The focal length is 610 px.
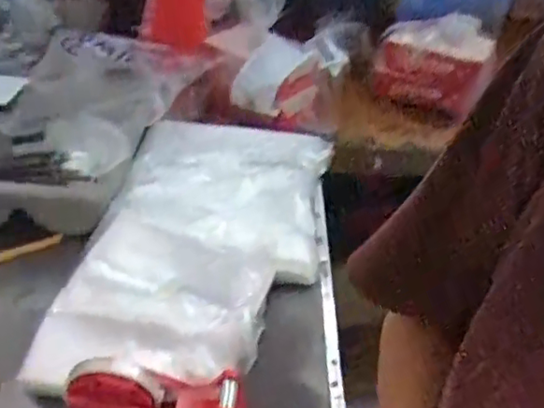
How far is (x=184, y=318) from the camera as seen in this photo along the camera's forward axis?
0.68m

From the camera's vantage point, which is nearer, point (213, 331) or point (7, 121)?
point (213, 331)

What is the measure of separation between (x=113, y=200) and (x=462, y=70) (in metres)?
0.65

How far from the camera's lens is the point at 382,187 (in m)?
1.05

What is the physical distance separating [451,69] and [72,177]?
0.68 meters

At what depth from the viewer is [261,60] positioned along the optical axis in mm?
939

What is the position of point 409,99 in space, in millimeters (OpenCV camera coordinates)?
(243, -183, 1074)

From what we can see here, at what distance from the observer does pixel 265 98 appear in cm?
95.9

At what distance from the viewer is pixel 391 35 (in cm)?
106.0

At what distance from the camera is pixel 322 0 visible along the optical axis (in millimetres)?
1065

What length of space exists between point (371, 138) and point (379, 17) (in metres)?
0.32

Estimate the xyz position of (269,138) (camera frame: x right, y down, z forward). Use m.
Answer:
(-0.004, -0.102, 0.946)

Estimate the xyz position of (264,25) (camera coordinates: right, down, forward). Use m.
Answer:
(-0.013, -0.284, 0.969)

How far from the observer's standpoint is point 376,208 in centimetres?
105.6

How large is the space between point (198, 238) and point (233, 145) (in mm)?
212

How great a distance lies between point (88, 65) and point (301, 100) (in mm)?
341

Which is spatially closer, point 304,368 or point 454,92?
point 304,368

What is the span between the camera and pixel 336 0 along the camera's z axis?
109.3 centimetres

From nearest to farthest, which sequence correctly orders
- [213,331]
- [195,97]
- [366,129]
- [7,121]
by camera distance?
[213,331], [7,121], [195,97], [366,129]

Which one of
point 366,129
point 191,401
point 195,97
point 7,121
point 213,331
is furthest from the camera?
point 366,129

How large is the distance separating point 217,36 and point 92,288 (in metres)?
0.47

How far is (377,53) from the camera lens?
1.06 meters

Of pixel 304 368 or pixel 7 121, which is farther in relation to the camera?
pixel 7 121
